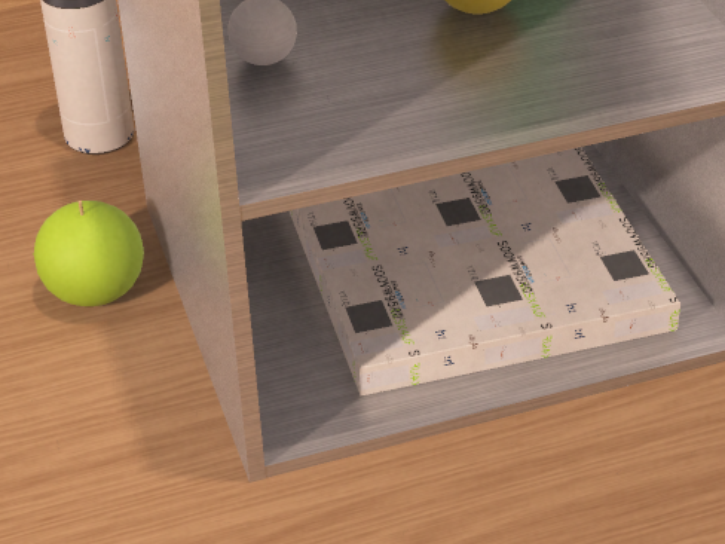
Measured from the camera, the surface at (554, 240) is 113.4 cm away.
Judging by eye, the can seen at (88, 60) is 122.7 cm from the camera.
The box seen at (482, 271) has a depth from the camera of 111.2 cm.
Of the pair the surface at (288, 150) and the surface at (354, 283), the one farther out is the surface at (354, 283).
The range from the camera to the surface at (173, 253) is 113.8 cm.
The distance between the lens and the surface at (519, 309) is 108.1 cm.
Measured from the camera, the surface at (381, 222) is 115.5 cm away.
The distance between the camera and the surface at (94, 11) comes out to 120.5 cm.
